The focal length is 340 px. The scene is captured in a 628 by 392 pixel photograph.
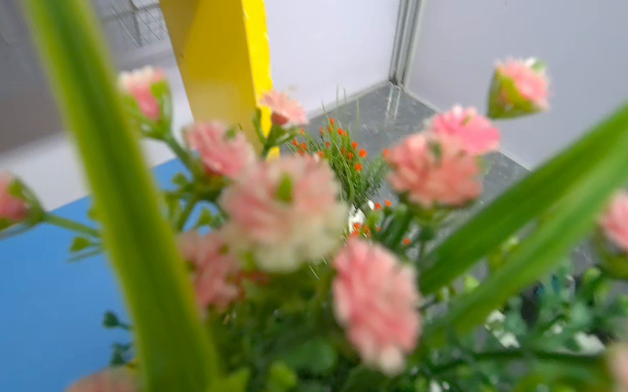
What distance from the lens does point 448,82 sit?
2.453ft

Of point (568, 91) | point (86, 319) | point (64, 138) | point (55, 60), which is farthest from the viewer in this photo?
point (568, 91)

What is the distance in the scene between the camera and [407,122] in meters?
0.719

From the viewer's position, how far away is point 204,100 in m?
0.308

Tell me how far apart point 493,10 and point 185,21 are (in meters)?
0.572

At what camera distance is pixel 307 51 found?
66.9 cm

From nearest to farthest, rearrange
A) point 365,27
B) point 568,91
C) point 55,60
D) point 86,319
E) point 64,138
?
point 55,60
point 86,319
point 64,138
point 568,91
point 365,27

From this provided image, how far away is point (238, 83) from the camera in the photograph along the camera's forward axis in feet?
0.709

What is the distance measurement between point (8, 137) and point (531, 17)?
0.807 metres

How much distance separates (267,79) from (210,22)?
0.057 metres

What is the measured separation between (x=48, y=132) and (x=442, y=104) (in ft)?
2.433

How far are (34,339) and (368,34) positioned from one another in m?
0.729

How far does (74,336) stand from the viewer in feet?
0.913

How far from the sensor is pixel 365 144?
670 millimetres

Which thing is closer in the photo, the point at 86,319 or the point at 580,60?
the point at 86,319

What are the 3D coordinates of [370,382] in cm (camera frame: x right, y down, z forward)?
(1.1, 3.4, 6.8)

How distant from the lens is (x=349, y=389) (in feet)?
0.222

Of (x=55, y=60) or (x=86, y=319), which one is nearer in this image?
(x=55, y=60)

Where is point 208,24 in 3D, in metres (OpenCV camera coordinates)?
(-0.069, -0.105, 0.220)

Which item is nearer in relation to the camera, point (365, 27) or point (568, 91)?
point (568, 91)

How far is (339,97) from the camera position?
2.591 ft

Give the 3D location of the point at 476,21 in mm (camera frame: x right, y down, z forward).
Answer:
(292, -296, 652)

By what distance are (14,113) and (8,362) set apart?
1.099 feet
